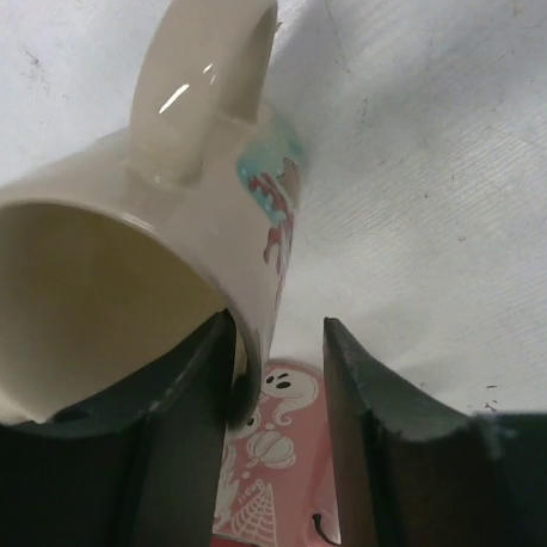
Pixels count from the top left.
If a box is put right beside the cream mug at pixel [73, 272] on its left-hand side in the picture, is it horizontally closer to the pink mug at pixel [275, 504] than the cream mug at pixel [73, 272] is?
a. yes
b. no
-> b
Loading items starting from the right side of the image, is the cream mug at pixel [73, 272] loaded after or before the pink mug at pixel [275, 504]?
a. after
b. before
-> a
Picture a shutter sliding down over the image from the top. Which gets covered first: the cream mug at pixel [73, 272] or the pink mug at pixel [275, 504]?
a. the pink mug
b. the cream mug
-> b
